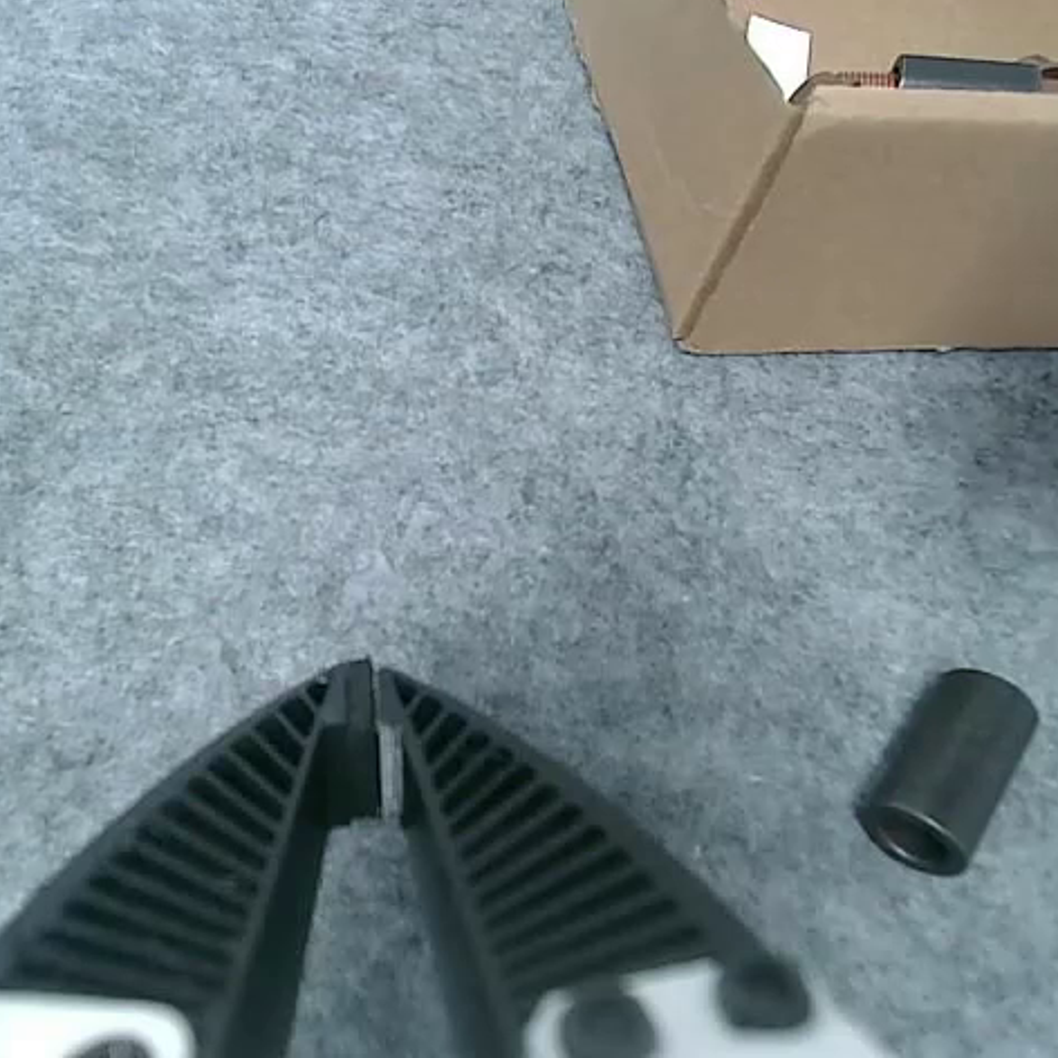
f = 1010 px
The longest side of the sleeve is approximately 3.4 cm.
